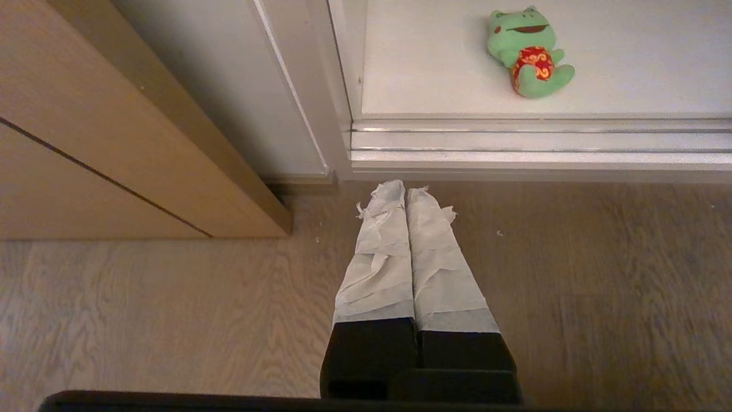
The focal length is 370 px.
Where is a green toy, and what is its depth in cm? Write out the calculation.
Pixel: (522, 39)
Edge pixels: (502, 63), (554, 35)
Span in the image = √((554 - 502)² + (63 - 35)²) = 59 px
True span ≈ 10.8 cm
Depth = focal length × true span / span in the image = 370 × 10.8 / 59 = 67.7 cm
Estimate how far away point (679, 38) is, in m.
0.725
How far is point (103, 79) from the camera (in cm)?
28.6
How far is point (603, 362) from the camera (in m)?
0.619
